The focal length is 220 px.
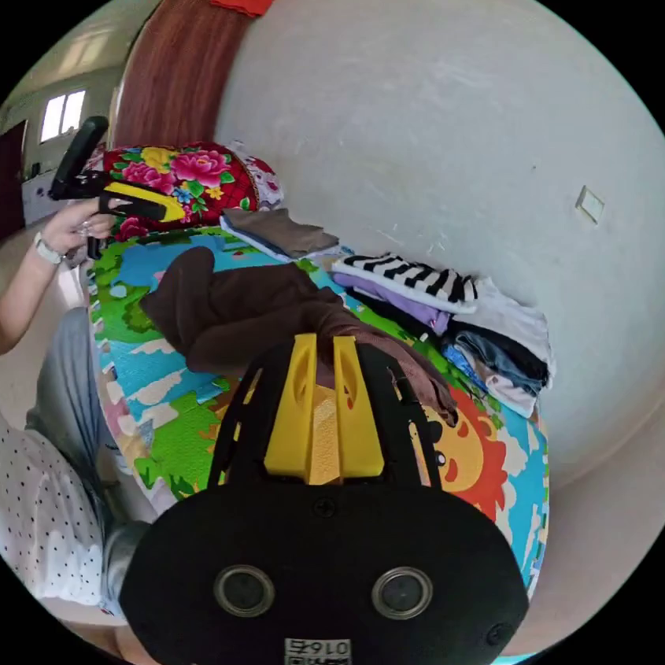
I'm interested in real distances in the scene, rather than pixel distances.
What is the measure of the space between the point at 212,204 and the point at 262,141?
0.589 meters

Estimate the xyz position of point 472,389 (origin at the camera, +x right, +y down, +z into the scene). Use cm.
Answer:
(36.7, 14.5, 50.0)

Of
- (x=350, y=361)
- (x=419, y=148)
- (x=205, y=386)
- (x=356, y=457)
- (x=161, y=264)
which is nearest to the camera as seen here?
(x=356, y=457)

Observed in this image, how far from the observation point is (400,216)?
75.8 centimetres

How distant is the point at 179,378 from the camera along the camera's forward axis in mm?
285

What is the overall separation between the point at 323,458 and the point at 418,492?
26.4cm

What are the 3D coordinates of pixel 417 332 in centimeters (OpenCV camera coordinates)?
(23.3, -0.1, 58.0)

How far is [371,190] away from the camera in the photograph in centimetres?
77.0

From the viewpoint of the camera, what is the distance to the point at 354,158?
73.7cm

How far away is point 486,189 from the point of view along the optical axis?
540 millimetres

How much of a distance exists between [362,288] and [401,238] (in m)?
0.347

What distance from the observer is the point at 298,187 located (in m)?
0.927

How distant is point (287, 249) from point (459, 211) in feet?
1.984

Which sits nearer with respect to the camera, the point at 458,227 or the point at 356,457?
the point at 356,457

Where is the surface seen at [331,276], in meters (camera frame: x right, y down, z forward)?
(-0.002, -0.181, 0.700)

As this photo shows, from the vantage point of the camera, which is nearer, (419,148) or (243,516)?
(243,516)

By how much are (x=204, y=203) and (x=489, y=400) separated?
44.81 inches

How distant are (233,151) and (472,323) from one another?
122.0 centimetres

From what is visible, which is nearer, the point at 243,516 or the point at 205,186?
the point at 243,516

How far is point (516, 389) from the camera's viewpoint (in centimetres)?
44.9

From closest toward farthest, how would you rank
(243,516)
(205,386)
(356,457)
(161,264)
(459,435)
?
(243,516) < (356,457) < (205,386) < (459,435) < (161,264)

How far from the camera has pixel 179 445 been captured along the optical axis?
0.703ft

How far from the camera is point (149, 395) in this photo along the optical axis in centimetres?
24.6
